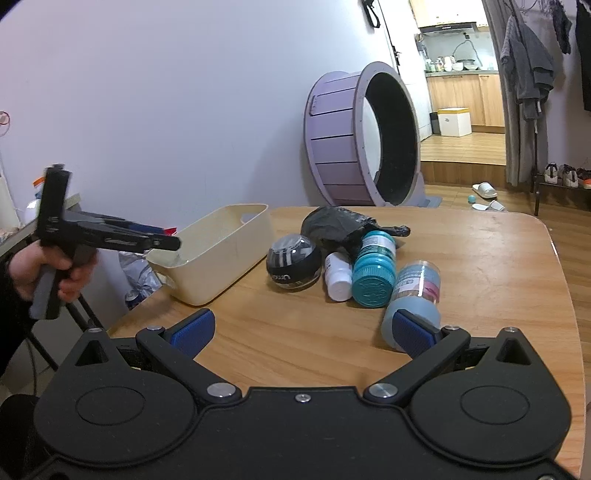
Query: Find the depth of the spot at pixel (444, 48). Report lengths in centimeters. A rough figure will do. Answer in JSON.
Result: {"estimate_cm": 255}
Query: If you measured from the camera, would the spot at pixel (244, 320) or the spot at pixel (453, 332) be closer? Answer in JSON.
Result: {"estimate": "spot at pixel (453, 332)"}
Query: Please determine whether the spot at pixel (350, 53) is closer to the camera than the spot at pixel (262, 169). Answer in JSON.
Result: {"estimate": false}
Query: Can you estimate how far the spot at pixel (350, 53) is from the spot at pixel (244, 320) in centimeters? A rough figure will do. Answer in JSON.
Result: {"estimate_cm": 189}
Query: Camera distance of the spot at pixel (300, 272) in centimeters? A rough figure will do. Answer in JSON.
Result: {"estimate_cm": 32}
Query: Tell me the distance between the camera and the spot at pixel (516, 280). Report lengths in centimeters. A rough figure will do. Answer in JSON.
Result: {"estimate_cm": 24}
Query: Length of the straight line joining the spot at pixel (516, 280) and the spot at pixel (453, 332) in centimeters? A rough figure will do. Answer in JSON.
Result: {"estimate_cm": 24}
